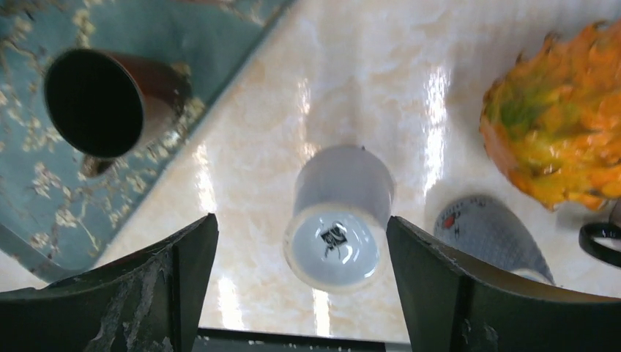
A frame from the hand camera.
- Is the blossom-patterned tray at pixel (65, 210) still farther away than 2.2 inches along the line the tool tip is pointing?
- Yes.
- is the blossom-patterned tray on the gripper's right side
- No.
